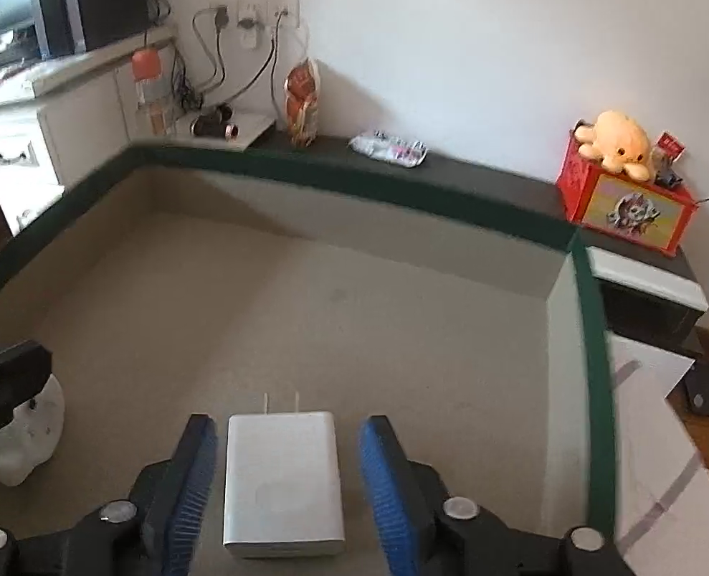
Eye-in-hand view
Query: distance camera the box at x=592, y=329
A. 17 centimetres
B. 27 centimetres
Result: A
Query: I need to know: is pixel x=500, y=98 nearer the camera than the white plug charger at x=282, y=485 is?
A. Yes
B. No
Result: B
Query: Relative to the camera, is pixel x=543, y=21 farther off than the astronaut at x=22, y=437?
A. Yes
B. No
Result: A
Query: With pixel x=276, y=218 as zero, what's the depth of pixel x=261, y=60?
A. 80 centimetres
B. 38 centimetres
Result: A
Query: From where this photo was taken, how far away is pixel x=79, y=229?
A. 22 centimetres
B. 35 centimetres
Result: A
Query: Pixel x=318, y=473 closer than pixel x=489, y=272?
A. No
B. Yes
Result: B
